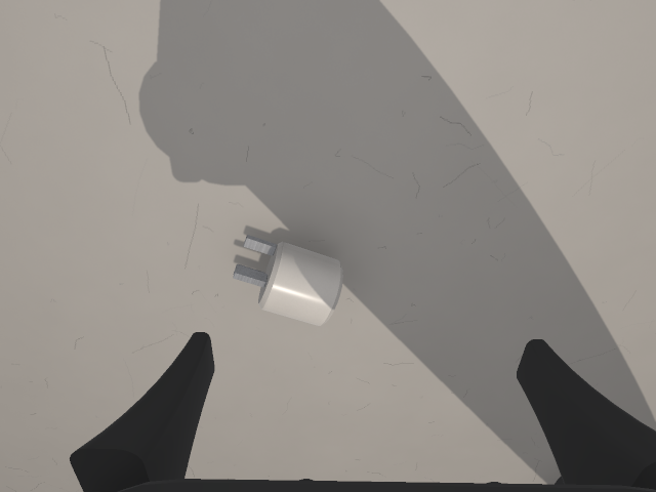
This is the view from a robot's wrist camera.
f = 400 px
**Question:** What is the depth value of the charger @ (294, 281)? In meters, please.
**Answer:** That's 0.218 meters.

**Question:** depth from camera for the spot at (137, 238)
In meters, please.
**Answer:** The camera is 0.245 meters from the spot at (137, 238).

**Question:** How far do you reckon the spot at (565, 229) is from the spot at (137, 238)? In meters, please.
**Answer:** It's about 0.264 meters.

